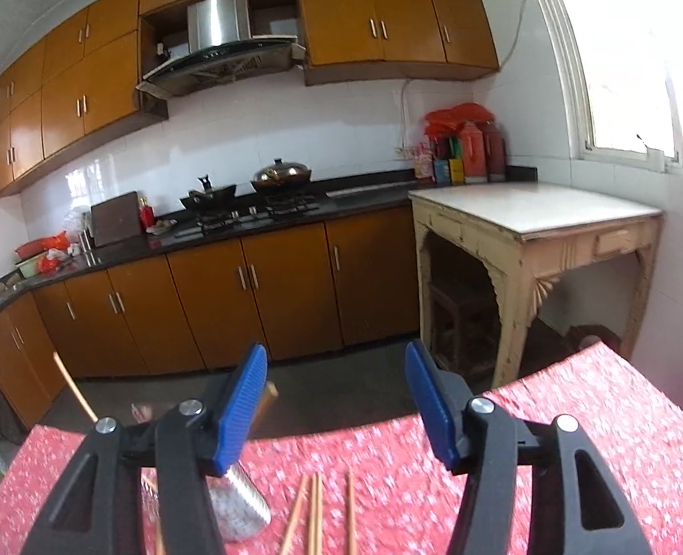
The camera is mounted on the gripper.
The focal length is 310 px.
From the viewpoint of this photo, the point at (141, 300) is 1.29 m away.
From where the picture was taken, the point at (279, 474) is about 0.33 m away.
The distance between the lens and the point at (203, 343) is 1.43 m.
Weighing the point at (295, 387) against the point at (316, 429) for camera distance, the nearer is the point at (316, 429).
